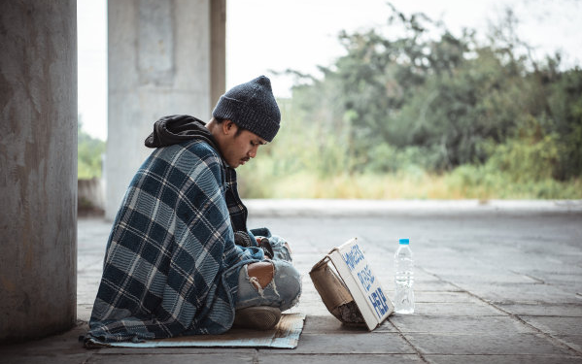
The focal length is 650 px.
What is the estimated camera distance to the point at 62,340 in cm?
297

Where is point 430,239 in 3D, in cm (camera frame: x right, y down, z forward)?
(172, 71, 804)

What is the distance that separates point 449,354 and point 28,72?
2197mm

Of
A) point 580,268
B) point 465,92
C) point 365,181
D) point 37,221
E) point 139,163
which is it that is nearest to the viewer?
point 37,221

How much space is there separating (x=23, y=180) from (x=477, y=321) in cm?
235

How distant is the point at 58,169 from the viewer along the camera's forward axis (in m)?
3.02

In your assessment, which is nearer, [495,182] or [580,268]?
[580,268]

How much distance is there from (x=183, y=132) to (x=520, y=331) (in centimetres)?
192

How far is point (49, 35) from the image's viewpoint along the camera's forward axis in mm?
2935

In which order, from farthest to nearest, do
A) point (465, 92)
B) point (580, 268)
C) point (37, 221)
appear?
point (465, 92), point (580, 268), point (37, 221)

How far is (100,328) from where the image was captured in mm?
2902

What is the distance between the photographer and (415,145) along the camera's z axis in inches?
754

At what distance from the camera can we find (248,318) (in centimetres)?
312

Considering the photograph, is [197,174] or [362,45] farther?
[362,45]

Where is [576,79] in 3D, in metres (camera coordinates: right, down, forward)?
(7.51, -2.71, 17.17)

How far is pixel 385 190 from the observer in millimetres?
14012

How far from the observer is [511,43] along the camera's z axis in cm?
1836

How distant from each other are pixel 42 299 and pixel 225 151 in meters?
1.10

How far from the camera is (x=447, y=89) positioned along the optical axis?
19104 mm

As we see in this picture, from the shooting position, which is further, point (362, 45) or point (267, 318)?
point (362, 45)

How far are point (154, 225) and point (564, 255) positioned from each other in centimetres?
483

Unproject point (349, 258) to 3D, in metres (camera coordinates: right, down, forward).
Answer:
(0.29, 0.39, 3.29)

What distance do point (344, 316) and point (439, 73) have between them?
17772 mm
